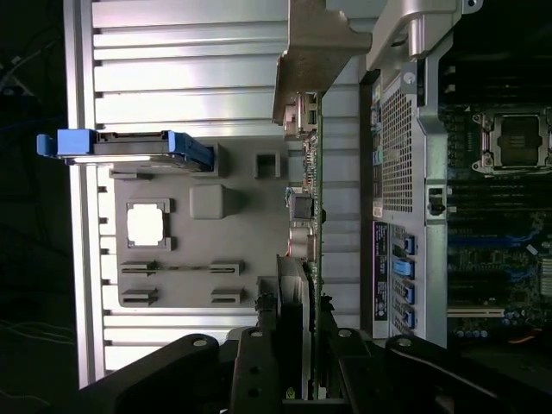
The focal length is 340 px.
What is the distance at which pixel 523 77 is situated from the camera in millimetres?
384

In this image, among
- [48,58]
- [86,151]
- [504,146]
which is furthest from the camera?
[48,58]

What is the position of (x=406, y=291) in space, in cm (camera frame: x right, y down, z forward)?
(11.1, 6.7, 28.5)

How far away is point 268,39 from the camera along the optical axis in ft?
1.359

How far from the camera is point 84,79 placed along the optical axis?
0.429m

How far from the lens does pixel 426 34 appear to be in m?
0.248

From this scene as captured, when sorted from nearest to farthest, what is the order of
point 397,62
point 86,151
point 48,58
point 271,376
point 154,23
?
point 271,376, point 86,151, point 397,62, point 154,23, point 48,58

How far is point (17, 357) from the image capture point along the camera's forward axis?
1346 millimetres

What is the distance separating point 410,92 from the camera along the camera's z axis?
0.861ft

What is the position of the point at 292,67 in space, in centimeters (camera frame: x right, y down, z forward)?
(0.6, -5.0, 11.7)

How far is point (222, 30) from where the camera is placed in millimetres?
417

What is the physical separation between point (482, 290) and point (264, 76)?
36.7cm

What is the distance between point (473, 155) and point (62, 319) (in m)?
1.490

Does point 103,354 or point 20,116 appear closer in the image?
point 103,354

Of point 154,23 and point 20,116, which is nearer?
point 154,23

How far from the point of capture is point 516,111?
1.268ft

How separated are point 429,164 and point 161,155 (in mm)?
207

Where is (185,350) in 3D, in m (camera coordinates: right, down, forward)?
(-0.025, 0.039, 0.095)

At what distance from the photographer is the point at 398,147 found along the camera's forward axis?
1.014 feet

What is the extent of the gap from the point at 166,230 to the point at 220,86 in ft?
0.628

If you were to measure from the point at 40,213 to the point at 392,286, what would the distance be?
1.377m

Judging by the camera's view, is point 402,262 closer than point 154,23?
Yes

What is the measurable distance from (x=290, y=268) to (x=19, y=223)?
1534 millimetres
